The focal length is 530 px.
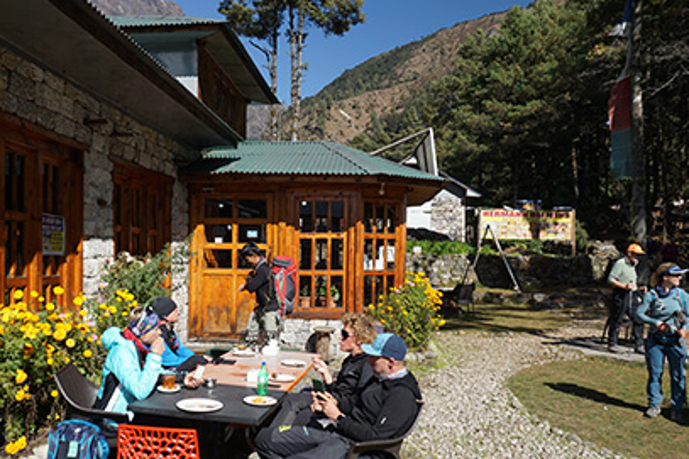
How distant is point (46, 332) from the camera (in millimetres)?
4076

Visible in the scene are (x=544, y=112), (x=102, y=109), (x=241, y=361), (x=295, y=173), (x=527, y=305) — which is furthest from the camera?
(x=544, y=112)

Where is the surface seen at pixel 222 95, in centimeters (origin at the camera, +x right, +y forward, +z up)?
(-289, 1238, 312)

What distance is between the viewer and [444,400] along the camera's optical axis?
7267 millimetres

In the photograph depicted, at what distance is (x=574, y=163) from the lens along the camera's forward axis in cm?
3704

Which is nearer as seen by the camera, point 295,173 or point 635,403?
point 635,403

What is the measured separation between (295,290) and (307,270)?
175 centimetres

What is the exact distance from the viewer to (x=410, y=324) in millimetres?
9287

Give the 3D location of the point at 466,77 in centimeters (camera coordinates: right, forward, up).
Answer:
(903, 4205, 1141)

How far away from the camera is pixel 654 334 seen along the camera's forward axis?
267 inches

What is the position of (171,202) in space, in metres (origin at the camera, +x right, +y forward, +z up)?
(-3.12, 9.26, 0.48)

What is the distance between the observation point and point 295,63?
26.1 metres

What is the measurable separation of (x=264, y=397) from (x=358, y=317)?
1008 millimetres

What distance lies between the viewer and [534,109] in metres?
33.0

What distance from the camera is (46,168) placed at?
5.72m

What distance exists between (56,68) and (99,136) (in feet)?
3.90

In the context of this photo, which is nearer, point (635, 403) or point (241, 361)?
point (241, 361)

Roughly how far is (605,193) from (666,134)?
6834 millimetres

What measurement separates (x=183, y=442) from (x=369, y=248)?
7.71 m

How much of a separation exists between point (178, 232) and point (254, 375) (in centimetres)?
576

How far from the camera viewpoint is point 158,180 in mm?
8665

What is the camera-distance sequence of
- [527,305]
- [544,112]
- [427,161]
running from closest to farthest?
1. [427,161]
2. [527,305]
3. [544,112]

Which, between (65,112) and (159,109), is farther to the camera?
(159,109)
